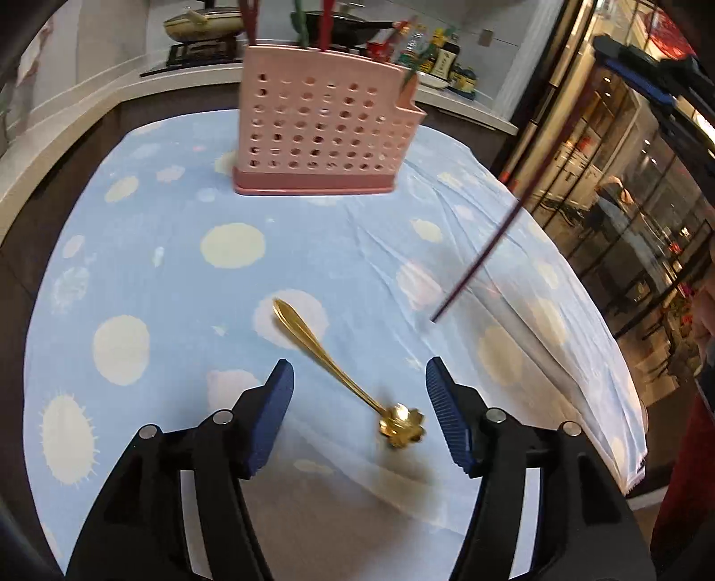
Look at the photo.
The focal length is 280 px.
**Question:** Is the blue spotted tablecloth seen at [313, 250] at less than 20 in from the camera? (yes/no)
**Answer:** Yes.

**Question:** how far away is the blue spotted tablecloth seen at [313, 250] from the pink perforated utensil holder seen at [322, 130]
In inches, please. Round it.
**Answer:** It comes to 4 in.

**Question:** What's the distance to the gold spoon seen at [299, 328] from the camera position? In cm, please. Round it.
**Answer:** The depth is 17 cm.

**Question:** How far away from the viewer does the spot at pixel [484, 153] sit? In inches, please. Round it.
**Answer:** About 36 in from the camera.

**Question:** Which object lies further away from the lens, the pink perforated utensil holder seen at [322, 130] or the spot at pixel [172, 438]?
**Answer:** The farther one is the pink perforated utensil holder seen at [322, 130].

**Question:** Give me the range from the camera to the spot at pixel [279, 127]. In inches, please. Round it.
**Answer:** 8 in.

